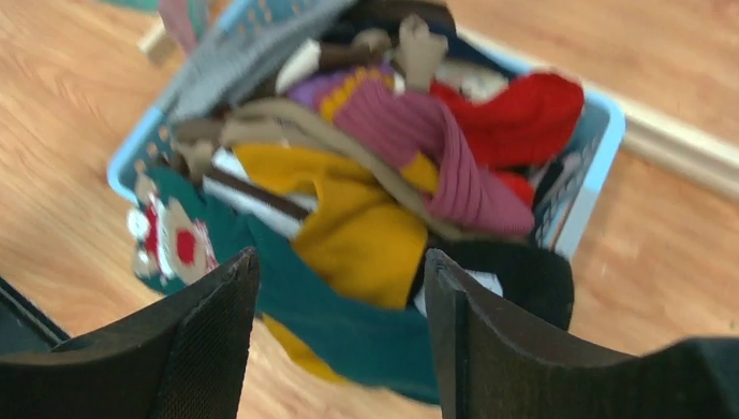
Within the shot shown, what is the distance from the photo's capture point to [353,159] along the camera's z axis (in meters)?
0.279

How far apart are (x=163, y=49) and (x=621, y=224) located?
1.444 ft

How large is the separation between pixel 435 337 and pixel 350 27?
23.1 centimetres

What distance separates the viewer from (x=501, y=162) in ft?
1.007

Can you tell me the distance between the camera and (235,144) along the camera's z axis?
263 mm

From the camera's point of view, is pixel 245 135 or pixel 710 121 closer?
pixel 245 135

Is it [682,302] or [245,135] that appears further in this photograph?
[682,302]

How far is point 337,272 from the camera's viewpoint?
9.93 inches

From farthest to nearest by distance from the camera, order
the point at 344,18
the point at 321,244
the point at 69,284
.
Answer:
the point at 69,284, the point at 344,18, the point at 321,244

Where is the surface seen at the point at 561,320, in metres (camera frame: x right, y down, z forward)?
(0.099, 0.057, 0.240)

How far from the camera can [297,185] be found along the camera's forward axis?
0.252m

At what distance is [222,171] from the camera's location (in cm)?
25.8

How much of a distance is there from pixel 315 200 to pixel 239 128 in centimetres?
6.5

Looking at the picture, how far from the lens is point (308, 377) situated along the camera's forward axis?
34.1cm

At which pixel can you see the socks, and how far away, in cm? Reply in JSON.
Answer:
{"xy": [372, 192], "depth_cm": 27.5}

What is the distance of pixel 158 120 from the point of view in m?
0.326

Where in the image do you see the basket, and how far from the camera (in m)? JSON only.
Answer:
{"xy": [597, 150], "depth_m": 0.291}

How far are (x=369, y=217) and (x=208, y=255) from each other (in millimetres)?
92

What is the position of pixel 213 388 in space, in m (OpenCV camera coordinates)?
(-0.035, 0.040, 0.102)
